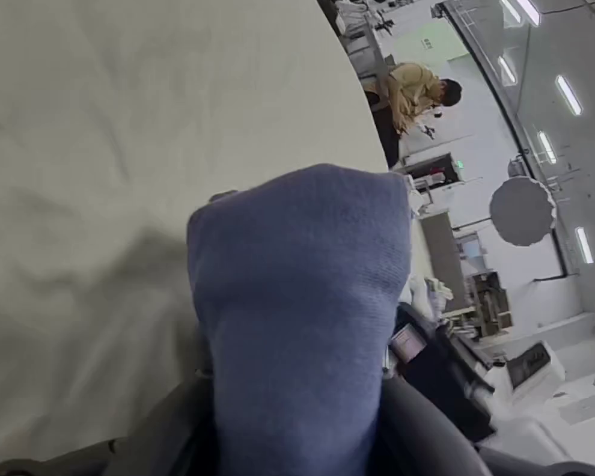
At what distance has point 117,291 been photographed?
0.470ft

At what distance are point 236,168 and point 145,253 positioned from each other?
5.00 inches

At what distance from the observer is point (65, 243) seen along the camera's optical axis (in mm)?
123

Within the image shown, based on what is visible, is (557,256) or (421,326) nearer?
(421,326)

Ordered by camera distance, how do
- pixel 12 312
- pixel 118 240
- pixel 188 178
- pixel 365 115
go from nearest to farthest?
1. pixel 12 312
2. pixel 118 240
3. pixel 188 178
4. pixel 365 115

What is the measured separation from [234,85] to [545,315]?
30.757ft

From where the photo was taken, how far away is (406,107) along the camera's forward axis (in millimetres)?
2471

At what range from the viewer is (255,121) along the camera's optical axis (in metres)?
0.32

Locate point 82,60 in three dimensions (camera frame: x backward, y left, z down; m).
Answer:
(-0.139, 0.114, -0.090)

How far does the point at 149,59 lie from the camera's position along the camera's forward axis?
19.1 centimetres

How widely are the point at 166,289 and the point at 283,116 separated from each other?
290mm

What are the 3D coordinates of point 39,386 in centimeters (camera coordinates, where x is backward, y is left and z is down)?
(-9.6, 9.5, 5.8)

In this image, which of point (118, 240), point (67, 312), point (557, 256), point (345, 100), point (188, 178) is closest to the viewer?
point (67, 312)

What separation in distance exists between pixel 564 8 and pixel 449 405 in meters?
8.44

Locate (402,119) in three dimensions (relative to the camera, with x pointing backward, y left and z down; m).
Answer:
(-2.511, -0.842, -0.929)

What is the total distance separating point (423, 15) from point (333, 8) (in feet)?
11.59

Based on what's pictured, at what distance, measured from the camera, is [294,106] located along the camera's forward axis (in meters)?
0.44

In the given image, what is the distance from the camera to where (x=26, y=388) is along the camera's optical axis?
0.09 metres

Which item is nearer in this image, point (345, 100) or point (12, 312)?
point (12, 312)

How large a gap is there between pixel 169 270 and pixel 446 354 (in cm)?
20.3

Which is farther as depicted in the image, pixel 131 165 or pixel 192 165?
pixel 192 165

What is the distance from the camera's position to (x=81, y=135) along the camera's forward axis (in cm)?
13.7

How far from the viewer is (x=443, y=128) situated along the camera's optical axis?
17.344 ft
